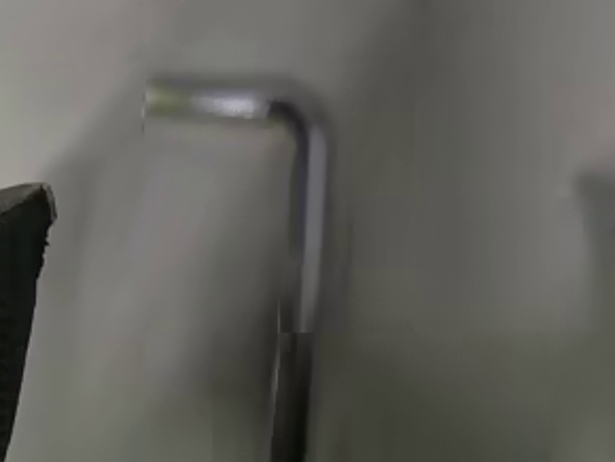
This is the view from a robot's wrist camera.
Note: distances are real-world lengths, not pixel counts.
**Point 327,395 and point 408,166: distance? Roughly is fine. Tell me briefly.**
Straight line: 3 cm.

**Say the depth of the key at 300,291. Roughly is fine. Tell me briefly.**
I'd estimate 11 cm.

**Give the depth of point 334,354 relative to the camera. Roughly is fine. Tell me briefly.**
It's about 11 cm away.

**How far is point 107,312 from where the picture was taken? Roughly is fine. Tell me briefly.**
I'd say 12 cm.

